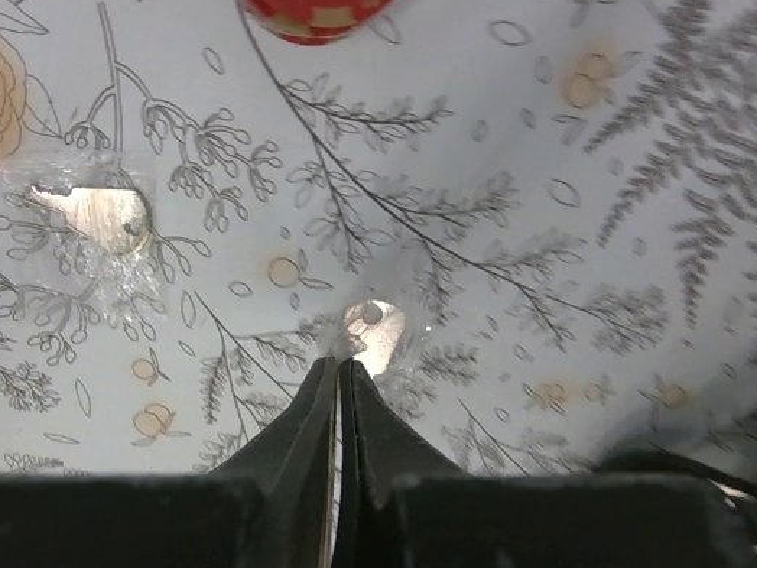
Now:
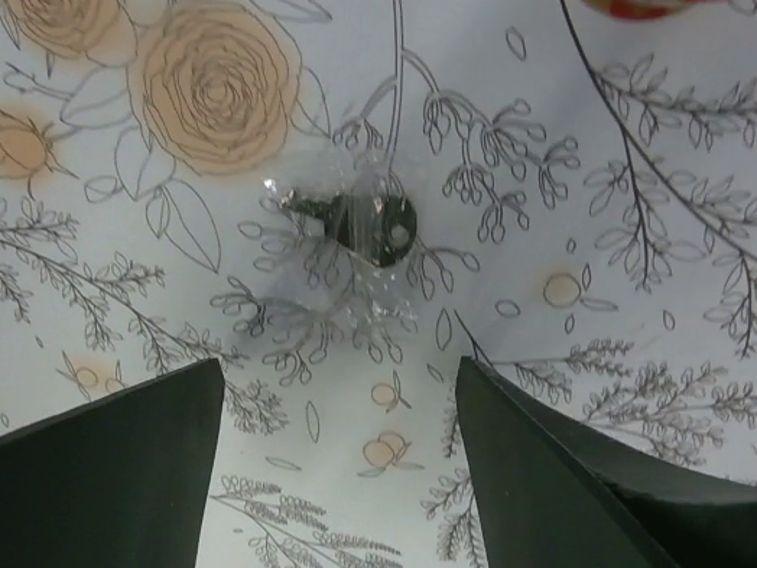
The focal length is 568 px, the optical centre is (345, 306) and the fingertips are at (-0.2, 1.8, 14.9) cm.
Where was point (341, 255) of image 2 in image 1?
[87, 244]
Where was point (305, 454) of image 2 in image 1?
[81, 428]
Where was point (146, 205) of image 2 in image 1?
out of view
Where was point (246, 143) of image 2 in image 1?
out of view
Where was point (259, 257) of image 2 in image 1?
[11, 247]
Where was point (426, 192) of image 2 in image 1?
[155, 188]
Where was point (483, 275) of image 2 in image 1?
[215, 260]
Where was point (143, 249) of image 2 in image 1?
out of view
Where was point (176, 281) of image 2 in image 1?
out of view
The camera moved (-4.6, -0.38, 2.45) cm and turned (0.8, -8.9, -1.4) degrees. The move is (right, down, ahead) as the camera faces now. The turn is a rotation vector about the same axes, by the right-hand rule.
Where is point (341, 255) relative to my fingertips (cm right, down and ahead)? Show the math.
Same point in image 1: (87, 244)
Lens distortion: small
With the camera's turn undone = (87, 244) rotated by (-0.8, 8.9, 1.4) degrees = (189, 250)
Disparity in x = 189 - 341 = -152 px
Pixels from centre = 189 - 345 = -156 px
Depth = (focal length * move right - pixels from centre * move ahead) / disparity = (568 * (-4.6) - (-156) * 2.45) / (-152) = (-2612.8 - (-382.2)) / (-152) = -2230.6 / (-152) = 14.7 cm
Right of the camera = (x - centre x) * depth / focal length = (341 - 345) * 14.7 / 568 = -0.1 cm
Down from the camera = (y - centre y) * depth / focal length = (255 - 306) * 14.7 / 568 = -1.3 cm
From the fingertips = (right, down, depth) - fingertips = (-0.1, -1.3, 14.7) - (-0.2, 1.8, 14.9) = (0.1, -3.1, -0.2) cm
Between the fingers? no
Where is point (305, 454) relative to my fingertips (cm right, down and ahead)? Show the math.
Same point in image 1: (81, 428)
Lens distortion: small
With the camera's turn undone = (81, 428) rotated by (-0.8, 8.9, 1.4) degrees = (178, 424)
Disparity in x = 178 - 305 = -127 px
Pixels from centre = 178 - 345 = -167 px
Depth = (focal length * move right - pixels from centre * move ahead) / disparity = (568 * (-4.6) - (-167) * 2.45) / (-127) = (-2612.8 - (-409.15)) / (-127) = -2203.65 / (-127) = 17.4 cm
Right of the camera = (x - centre x) * depth / focal length = (305 - 345) * 17.4 / 568 = -1.2 cm
Down from the camera = (y - centre y) * depth / focal length = (454 - 306) * 17.4 / 568 = 4.5 cm
From the fingertips = (right, down, depth) - fingertips = (-1.2, 4.5, 17.4) - (-0.2, 1.8, 14.9) = (-1.0, 2.7, 2.5) cm
Between the fingers? no
